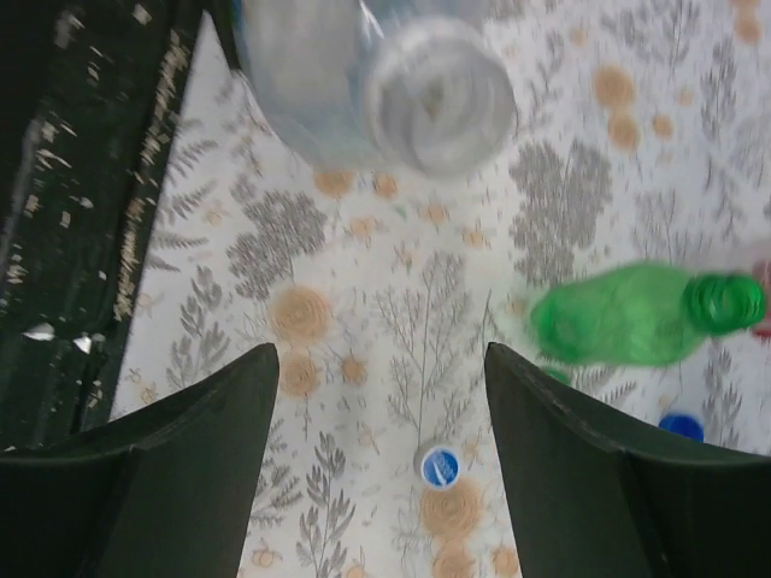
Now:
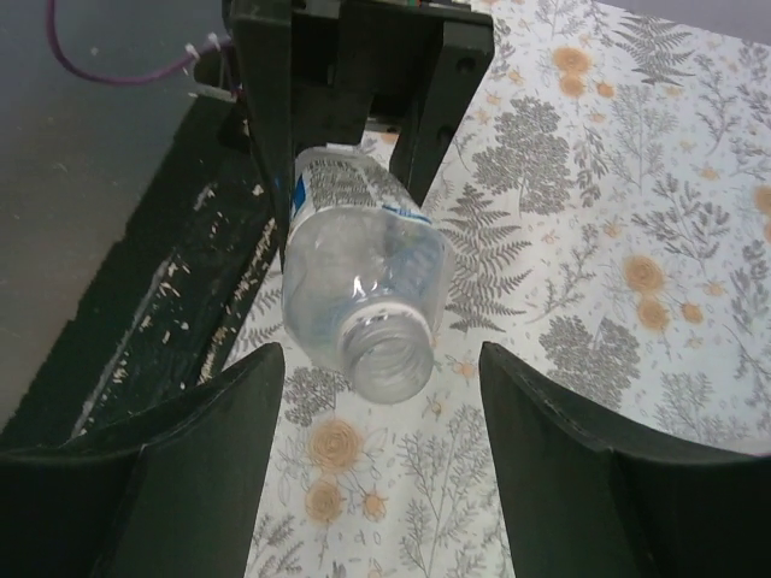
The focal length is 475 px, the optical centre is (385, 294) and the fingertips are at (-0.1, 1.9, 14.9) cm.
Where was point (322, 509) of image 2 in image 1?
[298, 384]
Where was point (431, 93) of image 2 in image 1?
out of view
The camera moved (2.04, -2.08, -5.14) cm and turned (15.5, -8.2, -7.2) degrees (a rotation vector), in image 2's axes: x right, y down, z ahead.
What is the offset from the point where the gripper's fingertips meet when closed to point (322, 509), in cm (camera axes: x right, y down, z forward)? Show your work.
Match in image 1: (298, 384)
Lens distortion: small
With the camera's turn undone = (298, 384) rotated by (-15.5, 8.2, 7.2) degrees = (343, 516)
Disparity in x = 343 - 322 = 21 px
Pixels from centre = 343 - 385 = -42 px
Depth = (focal length * move right - pixels from centre * move ahead) / disparity = (475 * 2.04 - (-42) * (-5.14)) / 21 = (969 - 215.88) / 21 = 753.12 / 21 = 35.9 cm
Right of the camera: about -4.9 cm
Down from the camera: about 16.4 cm
Offset = (right, down, depth) - fingertips = (-4.9, 16.4, 35.9) - (-0.1, 1.9, 14.9) = (-4.8, 14.5, 21.0) cm
Would closing now pinch that exact spot? no
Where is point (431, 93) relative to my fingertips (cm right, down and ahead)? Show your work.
Match in image 1: out of view, so can't triangulate
Depth by eye: about 19.7 cm
Right of the camera = (x - centre x) * depth / focal length = (431 - 385) * 19.7 / 475 = 1.9 cm
Down from the camera = (y - centre y) * depth / focal length = (93 - 294) * 19.7 / 475 = -8.3 cm
Offset = (right, down, depth) - fingertips = (1.9, -8.3, 19.7) - (-0.1, 1.9, 14.9) = (2.0, -10.2, 4.8) cm
Would closing now pinch that exact spot? no
